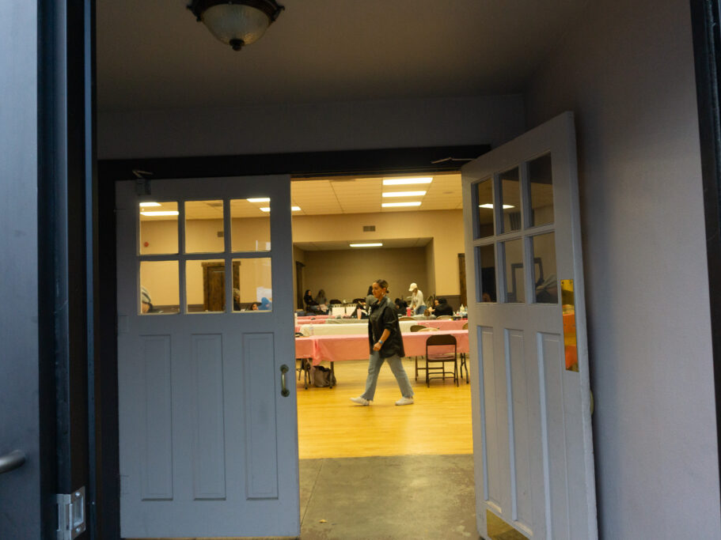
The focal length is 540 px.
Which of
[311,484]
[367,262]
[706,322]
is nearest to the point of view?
[706,322]

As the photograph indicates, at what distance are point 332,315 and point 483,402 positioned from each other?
8.70 metres

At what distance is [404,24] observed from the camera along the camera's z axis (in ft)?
8.30

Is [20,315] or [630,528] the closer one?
[20,315]

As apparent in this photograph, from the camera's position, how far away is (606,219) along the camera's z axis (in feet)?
7.86

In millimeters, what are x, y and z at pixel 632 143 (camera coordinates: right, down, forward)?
(1069, -497, 2107)

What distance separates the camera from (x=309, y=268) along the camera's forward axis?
1933cm

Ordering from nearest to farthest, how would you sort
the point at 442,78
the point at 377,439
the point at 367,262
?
the point at 442,78 → the point at 377,439 → the point at 367,262

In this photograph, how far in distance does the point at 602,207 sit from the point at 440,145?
53.9 inches

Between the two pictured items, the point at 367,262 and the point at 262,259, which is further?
the point at 367,262

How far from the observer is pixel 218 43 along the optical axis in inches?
104

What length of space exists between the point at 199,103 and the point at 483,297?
2.20 meters

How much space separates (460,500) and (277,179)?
264 centimetres

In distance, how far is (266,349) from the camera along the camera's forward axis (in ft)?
11.4

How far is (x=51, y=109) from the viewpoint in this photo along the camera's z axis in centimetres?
91

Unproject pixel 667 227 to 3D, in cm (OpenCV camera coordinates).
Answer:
(108, -15, 189)

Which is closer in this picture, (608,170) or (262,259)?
(608,170)

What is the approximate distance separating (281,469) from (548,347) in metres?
1.85

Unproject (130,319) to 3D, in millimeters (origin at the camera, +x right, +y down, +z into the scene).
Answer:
(-1502, 320, 3536)

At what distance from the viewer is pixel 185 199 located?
3.51 metres

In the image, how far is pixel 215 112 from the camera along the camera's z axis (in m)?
3.61

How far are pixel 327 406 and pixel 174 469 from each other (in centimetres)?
390

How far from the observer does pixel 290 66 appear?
297 cm
